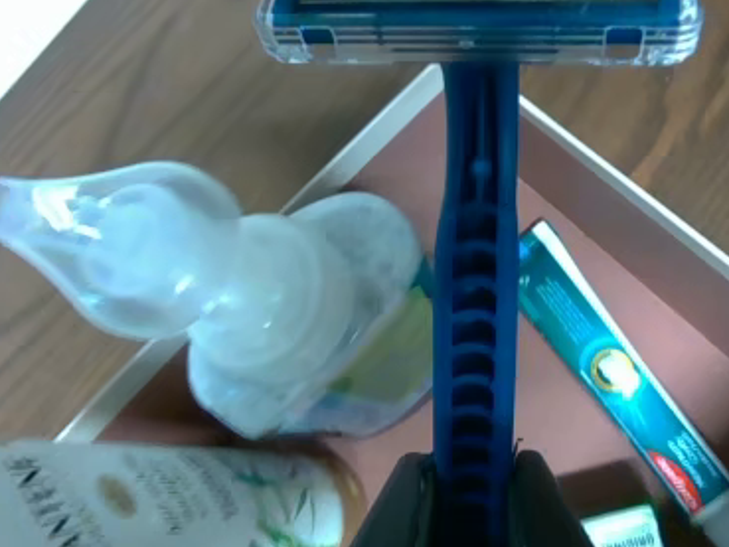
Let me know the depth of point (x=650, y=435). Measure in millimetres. Roughly 214 millimetres.
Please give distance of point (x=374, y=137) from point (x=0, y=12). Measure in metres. Roughly 0.290 metres in a straight line.
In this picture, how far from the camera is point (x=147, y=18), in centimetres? Roughly 39.3 centimetres.
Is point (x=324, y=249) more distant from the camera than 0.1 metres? yes
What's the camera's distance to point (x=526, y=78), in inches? The depth is 11.5 inches.
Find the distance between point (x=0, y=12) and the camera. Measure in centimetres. Depth: 38.7 centimetres.
